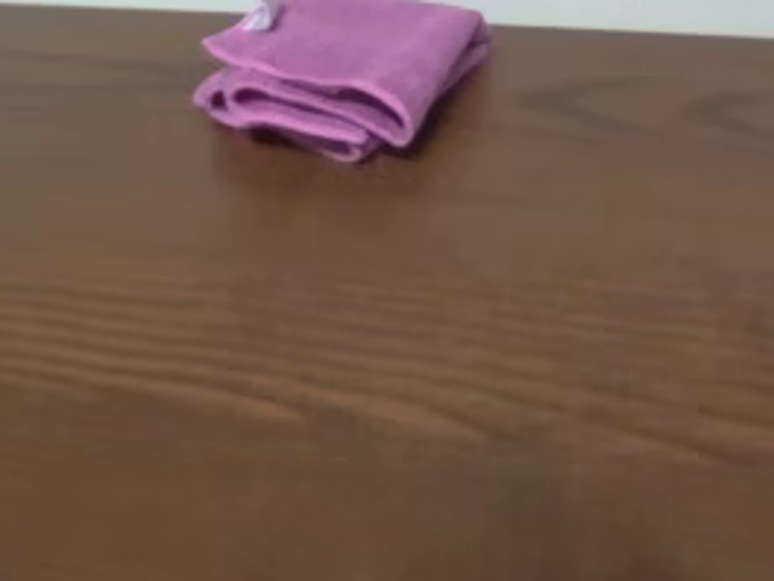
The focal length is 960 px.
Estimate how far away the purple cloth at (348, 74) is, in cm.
47.4
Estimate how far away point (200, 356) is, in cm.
35.8
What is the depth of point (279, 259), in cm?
40.9
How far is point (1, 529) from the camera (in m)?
0.295
